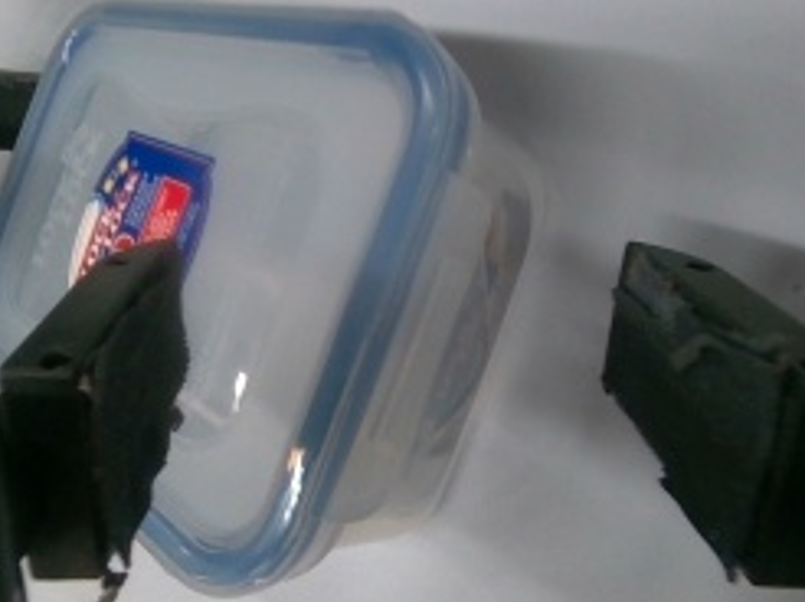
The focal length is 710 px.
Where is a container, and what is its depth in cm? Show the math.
Position in the image: (263, 135)
Edges: (149, 547), (337, 9)
Size in the image = sqrt((337 - 149)^2 + (547 - 9)^2) = 570 px
Real size ≈ 9.3 cm
Depth = focal length * real size / size in the image = 710 * 9.3 / 570 = 11.6 cm
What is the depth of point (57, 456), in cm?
6.7
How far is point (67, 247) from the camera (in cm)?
15.1
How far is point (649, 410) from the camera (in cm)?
8.5
